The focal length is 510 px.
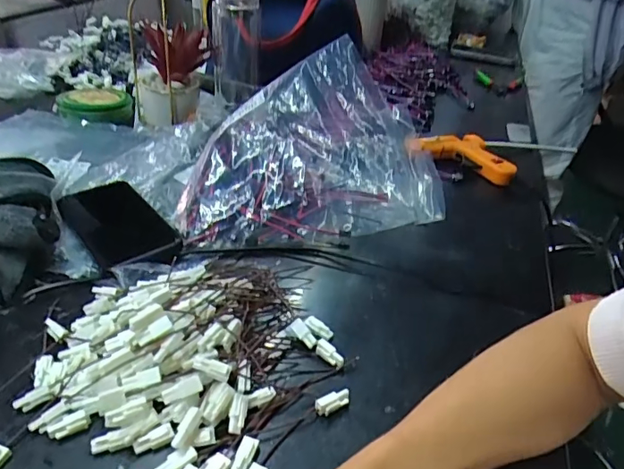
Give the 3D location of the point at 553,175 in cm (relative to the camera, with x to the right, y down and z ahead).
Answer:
(70.9, -17.2, 148.3)

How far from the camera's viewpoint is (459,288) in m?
0.47

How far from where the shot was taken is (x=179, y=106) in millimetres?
713

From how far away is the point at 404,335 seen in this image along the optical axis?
1.383ft

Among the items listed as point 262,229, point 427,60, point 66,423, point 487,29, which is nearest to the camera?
point 66,423

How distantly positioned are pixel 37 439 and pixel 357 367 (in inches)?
8.74

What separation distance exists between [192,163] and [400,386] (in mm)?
378

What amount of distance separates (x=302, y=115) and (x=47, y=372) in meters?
0.34

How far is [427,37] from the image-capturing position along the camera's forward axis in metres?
1.24

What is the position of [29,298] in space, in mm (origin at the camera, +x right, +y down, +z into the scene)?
(-240, 54, 431)

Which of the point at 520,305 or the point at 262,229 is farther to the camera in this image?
the point at 262,229

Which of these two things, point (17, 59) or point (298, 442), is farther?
point (17, 59)

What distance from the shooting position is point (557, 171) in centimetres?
147.1

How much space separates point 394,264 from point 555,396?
0.658ft

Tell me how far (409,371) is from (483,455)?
0.339 ft

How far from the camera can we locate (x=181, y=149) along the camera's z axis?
63.5cm

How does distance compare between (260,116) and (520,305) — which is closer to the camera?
(520,305)

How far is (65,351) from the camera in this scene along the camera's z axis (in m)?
0.38

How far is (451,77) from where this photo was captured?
1.02 metres

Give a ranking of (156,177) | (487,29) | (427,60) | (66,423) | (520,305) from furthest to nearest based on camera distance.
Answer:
(487,29) → (427,60) → (156,177) → (520,305) → (66,423)

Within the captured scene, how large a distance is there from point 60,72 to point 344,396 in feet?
2.67

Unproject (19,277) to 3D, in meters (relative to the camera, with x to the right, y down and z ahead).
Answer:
(-0.249, 0.037, 0.431)

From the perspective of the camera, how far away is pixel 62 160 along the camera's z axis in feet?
2.09
